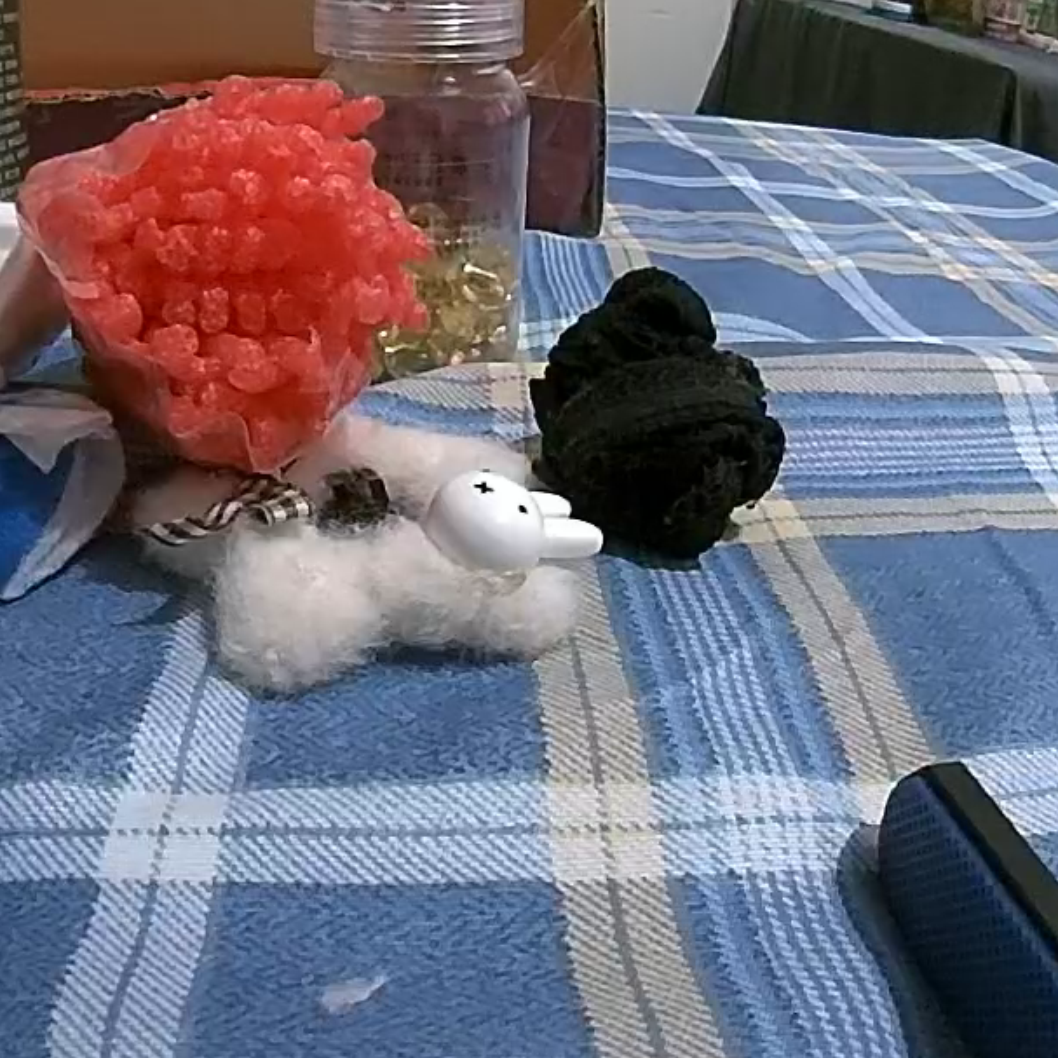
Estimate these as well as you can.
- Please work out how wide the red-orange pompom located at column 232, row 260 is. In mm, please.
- Close to 44 mm.
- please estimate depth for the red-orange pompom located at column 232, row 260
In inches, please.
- 5.1 in from the camera.
